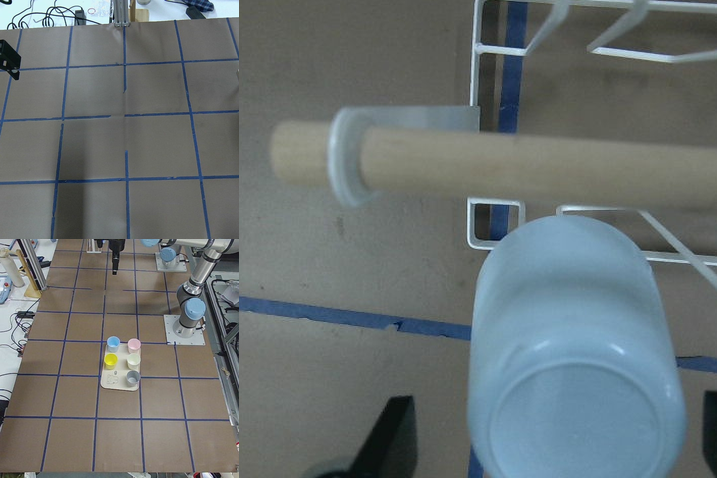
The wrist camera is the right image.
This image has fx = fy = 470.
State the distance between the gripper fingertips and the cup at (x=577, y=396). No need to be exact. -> Something like 2 inches.
